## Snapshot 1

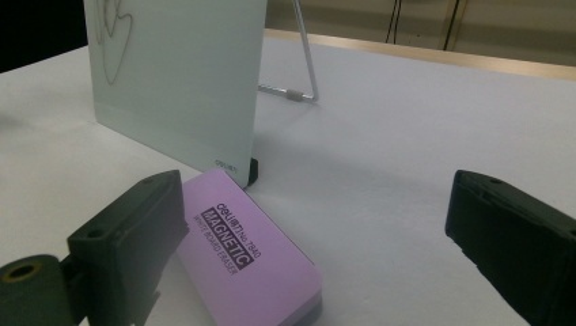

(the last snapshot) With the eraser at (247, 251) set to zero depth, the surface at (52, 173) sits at 4 inches.
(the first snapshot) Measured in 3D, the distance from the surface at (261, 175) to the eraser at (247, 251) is 4 inches.
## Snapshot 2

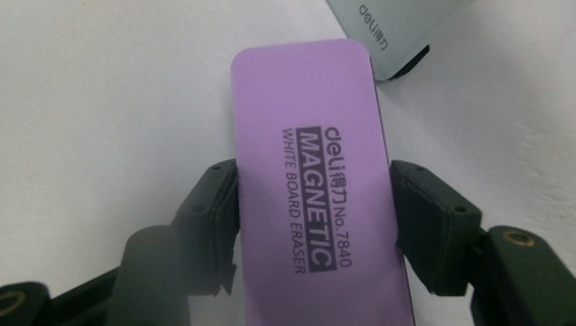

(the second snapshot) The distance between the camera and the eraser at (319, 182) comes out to 3 inches.
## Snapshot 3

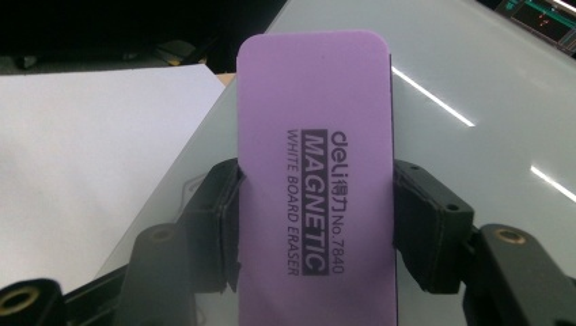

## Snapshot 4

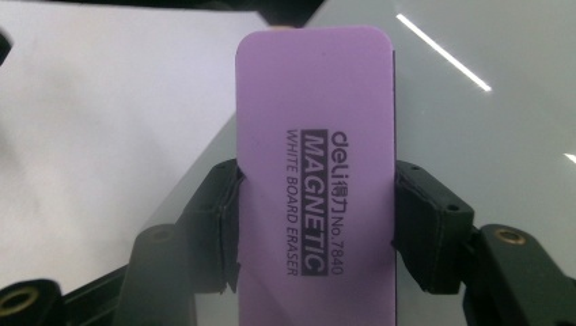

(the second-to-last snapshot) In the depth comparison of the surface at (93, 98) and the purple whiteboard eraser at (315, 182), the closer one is the purple whiteboard eraser at (315, 182).
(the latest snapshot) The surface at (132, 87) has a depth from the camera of 11 inches.
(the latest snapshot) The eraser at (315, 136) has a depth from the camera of 3 inches.
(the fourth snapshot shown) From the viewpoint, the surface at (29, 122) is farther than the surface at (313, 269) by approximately 6 inches.
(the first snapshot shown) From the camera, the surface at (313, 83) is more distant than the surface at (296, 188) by 3 inches.
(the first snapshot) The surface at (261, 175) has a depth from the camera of 9 inches.
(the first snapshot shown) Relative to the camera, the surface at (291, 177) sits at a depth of 9 inches.
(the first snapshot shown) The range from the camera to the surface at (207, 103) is 9 inches.
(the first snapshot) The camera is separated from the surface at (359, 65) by 15 inches.
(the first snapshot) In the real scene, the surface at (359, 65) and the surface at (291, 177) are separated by 9 inches, point to point.
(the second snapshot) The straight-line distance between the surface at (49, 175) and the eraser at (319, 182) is 5 inches.
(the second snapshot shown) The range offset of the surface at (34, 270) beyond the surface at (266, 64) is 1 inch.
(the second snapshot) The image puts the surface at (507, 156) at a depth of 5 inches.
